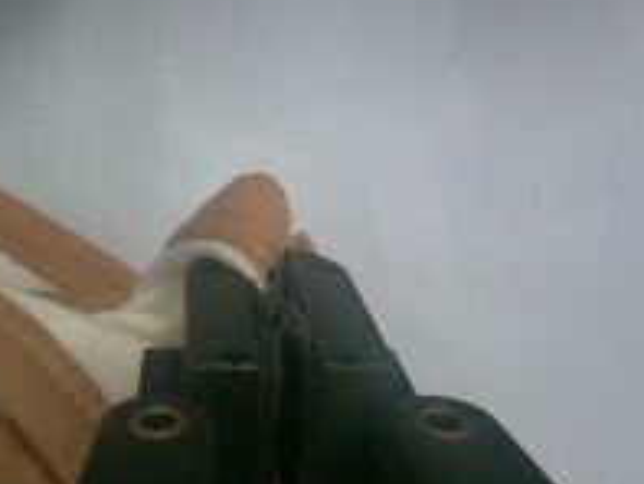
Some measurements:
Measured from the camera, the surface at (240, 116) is 16.0 centimetres away.
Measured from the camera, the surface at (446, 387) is 13.8 centimetres away.
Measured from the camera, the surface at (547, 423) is 13.7 centimetres away.
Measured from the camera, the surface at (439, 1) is 17.4 centimetres away.
